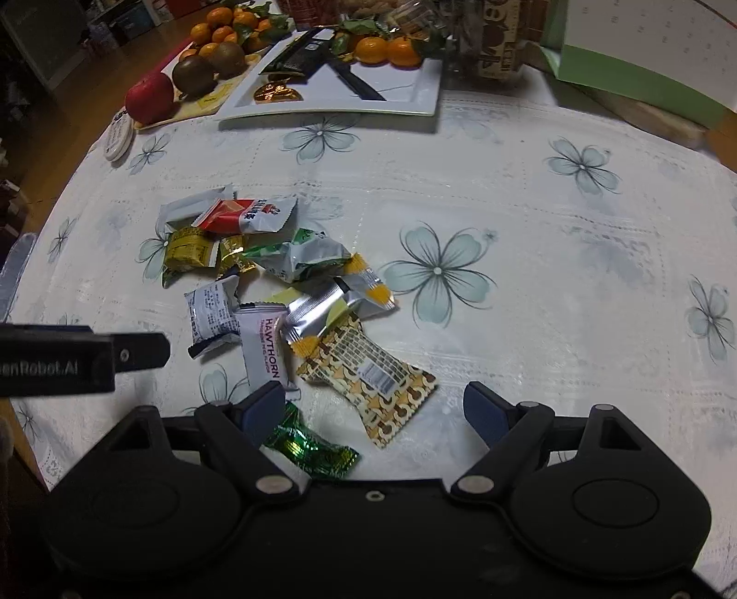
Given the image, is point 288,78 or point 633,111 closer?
point 633,111

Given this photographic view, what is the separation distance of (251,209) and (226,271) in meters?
0.051

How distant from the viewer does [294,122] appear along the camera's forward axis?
317mm

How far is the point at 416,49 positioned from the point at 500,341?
32.4 cm

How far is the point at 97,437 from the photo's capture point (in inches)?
8.23

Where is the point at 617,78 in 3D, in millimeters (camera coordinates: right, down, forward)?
(252, -235, 234)

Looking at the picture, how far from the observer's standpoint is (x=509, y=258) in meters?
0.231

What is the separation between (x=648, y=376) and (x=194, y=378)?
32.8 cm

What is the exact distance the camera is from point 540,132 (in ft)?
0.906

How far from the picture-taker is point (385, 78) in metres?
0.325

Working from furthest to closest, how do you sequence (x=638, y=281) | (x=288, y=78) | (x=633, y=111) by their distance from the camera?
(x=288, y=78)
(x=633, y=111)
(x=638, y=281)

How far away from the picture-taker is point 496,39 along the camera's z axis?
247mm

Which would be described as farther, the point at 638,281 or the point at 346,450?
the point at 638,281

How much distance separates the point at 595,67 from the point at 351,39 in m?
0.286

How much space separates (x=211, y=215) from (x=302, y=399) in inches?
6.29

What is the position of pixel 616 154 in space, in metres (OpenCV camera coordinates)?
(0.240, -0.149, 0.259)

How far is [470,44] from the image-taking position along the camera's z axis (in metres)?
0.272

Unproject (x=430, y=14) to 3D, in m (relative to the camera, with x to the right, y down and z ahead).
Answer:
(0.061, -0.329, 0.285)

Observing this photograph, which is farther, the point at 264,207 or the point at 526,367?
the point at 264,207

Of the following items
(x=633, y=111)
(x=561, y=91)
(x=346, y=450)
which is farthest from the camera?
(x=561, y=91)

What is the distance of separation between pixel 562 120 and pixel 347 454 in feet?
1.180

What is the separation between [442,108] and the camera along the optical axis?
0.980ft

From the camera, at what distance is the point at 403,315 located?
0.224 meters
